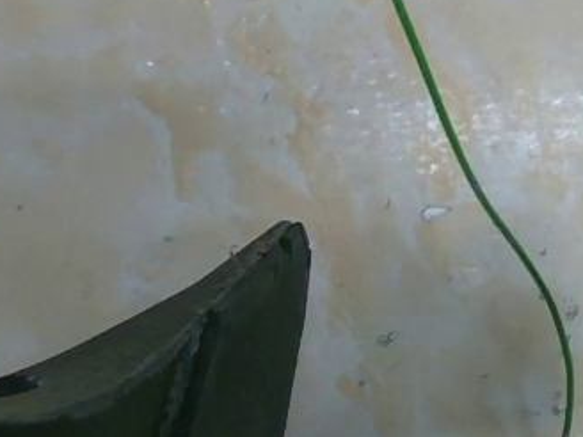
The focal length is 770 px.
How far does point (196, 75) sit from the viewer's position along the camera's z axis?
0.606ft

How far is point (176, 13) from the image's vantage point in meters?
0.187

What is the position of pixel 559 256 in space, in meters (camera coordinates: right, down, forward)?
(0.062, 0.009, 0.173)

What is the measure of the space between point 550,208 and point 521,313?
0.083ft

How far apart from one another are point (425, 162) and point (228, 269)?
7.0 cm

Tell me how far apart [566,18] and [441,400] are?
9.7 cm

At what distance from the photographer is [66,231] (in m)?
0.182

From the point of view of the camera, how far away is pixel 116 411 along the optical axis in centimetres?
7.4

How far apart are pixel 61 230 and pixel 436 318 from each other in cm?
8.5

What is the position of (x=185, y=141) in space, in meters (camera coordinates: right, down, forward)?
(-0.023, -0.018, 0.183)

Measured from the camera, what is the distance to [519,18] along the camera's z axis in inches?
7.10

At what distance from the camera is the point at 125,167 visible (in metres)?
0.183

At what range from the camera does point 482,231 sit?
17.5 centimetres

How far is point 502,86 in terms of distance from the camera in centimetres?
17.9

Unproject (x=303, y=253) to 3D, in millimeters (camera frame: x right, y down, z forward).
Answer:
(3, 6, 148)

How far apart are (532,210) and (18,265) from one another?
114mm

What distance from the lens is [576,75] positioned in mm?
178

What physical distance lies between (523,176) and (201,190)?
74mm
